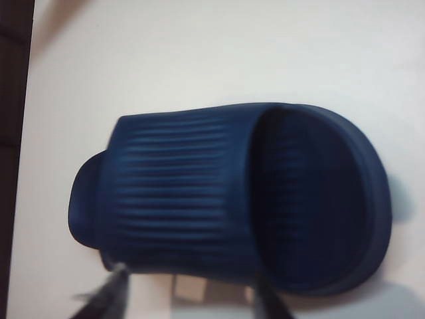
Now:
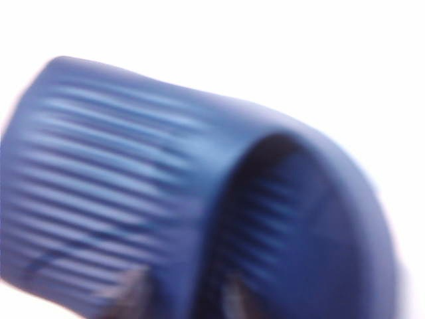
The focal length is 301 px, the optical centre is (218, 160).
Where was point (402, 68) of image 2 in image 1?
out of view
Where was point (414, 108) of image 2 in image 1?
out of view
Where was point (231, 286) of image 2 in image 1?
on the gripper
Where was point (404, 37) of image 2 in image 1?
out of view
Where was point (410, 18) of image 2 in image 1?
out of view
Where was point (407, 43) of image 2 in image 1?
out of view
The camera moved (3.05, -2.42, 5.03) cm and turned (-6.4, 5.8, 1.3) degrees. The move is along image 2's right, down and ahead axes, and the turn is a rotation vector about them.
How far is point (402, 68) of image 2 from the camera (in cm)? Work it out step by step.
Same point in image 1: out of view, so can't triangulate
Depth by eye ≈ 10.3 cm
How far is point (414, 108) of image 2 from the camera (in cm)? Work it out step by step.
Same point in image 1: out of view, so can't triangulate
Depth by eye ≈ 10.0 cm
